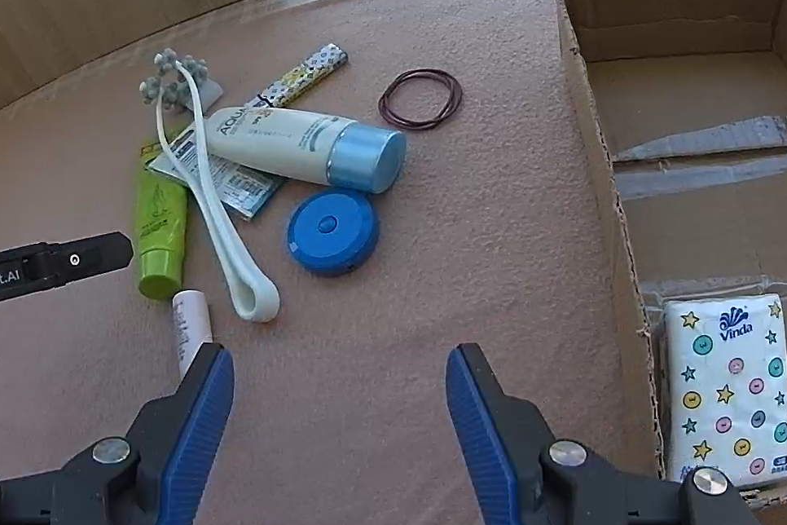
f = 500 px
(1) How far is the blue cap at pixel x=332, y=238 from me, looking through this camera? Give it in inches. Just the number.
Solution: 10.4
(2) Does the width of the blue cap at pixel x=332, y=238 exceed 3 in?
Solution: No.
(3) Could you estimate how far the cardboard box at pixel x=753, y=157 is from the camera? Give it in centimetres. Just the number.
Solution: 20.0
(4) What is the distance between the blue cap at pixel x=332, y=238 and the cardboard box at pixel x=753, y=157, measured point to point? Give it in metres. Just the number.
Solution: 0.238
